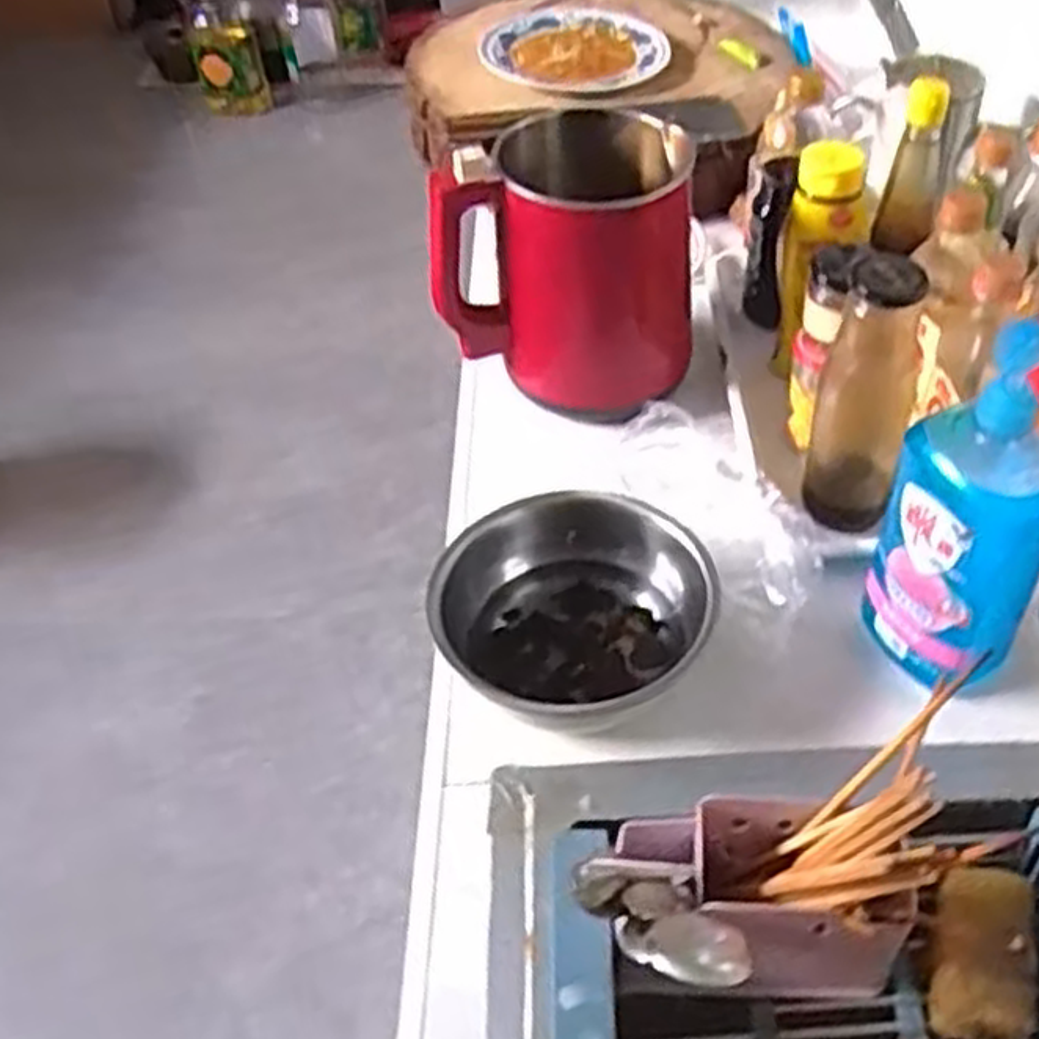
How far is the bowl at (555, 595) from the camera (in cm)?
82.3
